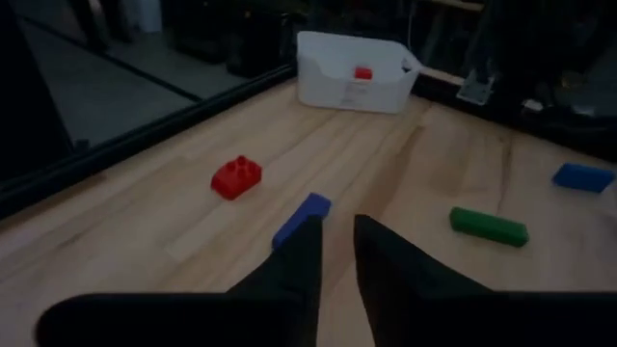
Q: Guess how far the spot at 213,48 is from the lens.
A: 4.00 m
B: 2.63 m
A: B
Q: Compute the norm of the vector from the spot at 184,160 to the spot at 384,53.
A: 0.41 m
B: 0.22 m
A: A
Q: How far are the spot at 213,48 and the spot at 359,28 from each other?
A: 1.71 m
B: 2.70 m
C: 0.69 m
D: 1.09 m
A: A
Q: How much depth separates the spot at 384,53 from the spot at 133,80?
A: 3.05 m
B: 1.70 m
A: B
Q: Tell which is farther away: the spot at 184,160 or the spot at 395,82.
A: the spot at 395,82
B: the spot at 184,160
A: A
Q: For this image, determine the depth of the spot at 112,96.
A: 1.40 m
B: 2.06 m
C: 3.02 m
A: B
Q: Where along the depth axis is the spot at 359,28, counting from the camera?
A: 1.23 m
B: 3.49 m
C: 5.87 m
D: 2.07 m
A: B
Q: Next, the distance between the spot at 112,96 and the spot at 395,82.
A: 1.22 m
B: 0.68 m
C: 2.17 m
D: 3.88 m
A: C
